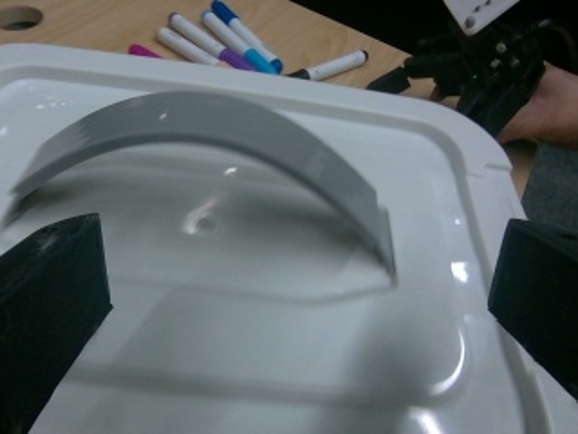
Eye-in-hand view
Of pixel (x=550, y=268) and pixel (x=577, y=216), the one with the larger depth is pixel (x=577, y=216).
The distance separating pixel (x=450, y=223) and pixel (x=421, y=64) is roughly 24.6 centimeters.
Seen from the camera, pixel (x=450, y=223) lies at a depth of 16.9 centimeters.
